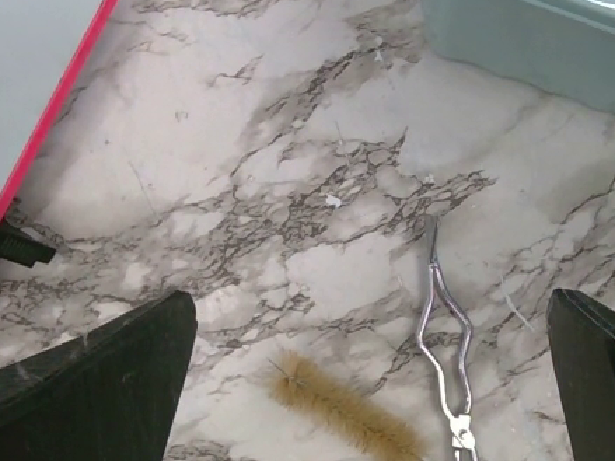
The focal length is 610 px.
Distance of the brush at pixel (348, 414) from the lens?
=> Around 31.5 cm
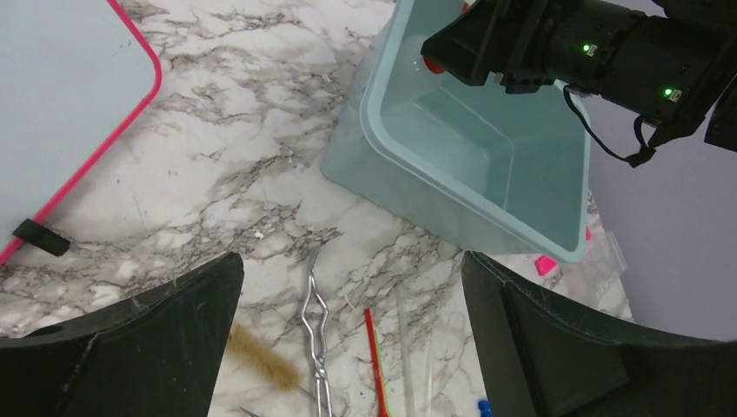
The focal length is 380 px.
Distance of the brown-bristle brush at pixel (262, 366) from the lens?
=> Around 34.2 cm
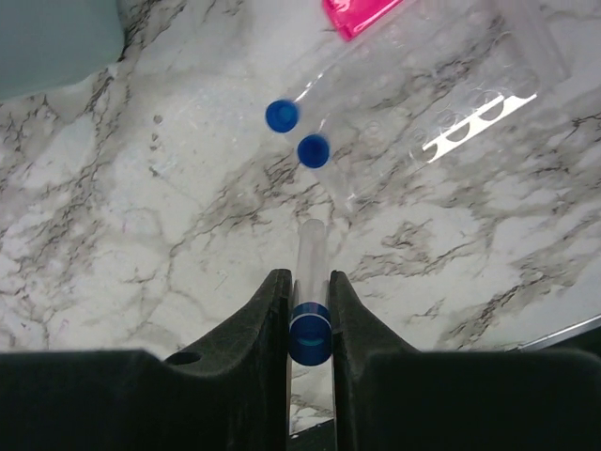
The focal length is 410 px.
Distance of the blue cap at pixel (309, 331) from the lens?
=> Around 11.2 cm
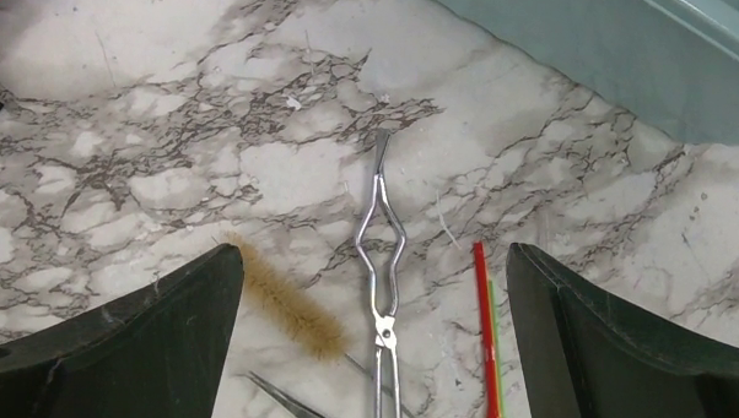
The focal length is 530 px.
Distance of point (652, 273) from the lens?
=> Around 35.9 cm
